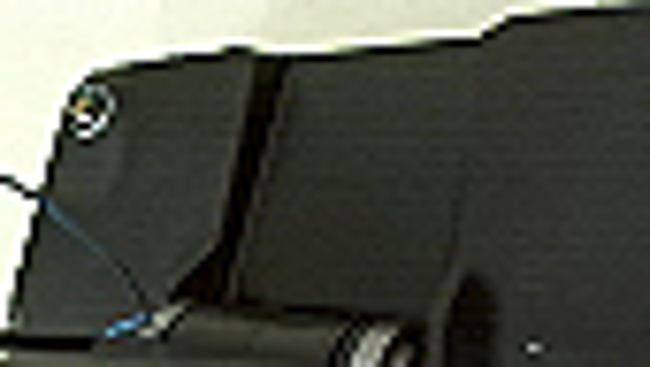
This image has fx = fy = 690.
Q1. Is the point at <195, 57> in excess of 300 millimetres from the lens?
A1. yes

Q2. Check if the point at <240, 57> is closer to camera than the point at <569, 240>.
A2. no

Q3. How far is the point at <508, 72> from me, looking through this camera? Roughly is fine.
A3. 490 millimetres

Q4. Depth of the point at <103, 3> from the viewer? Roughly is fine.
A4. 1083 millimetres

Q5. Please report the distance between the lens and the point at <500, 34>. Roughly is fine.
A5. 501 millimetres

Q6. What's the camera depth reading for the point at <256, 225>? Roughly is fine.
A6. 580 millimetres

Q7. Kindly provide the distance between the point at <508, 72> and the point at <195, 57>. Roughly is fine.
A7. 291 millimetres

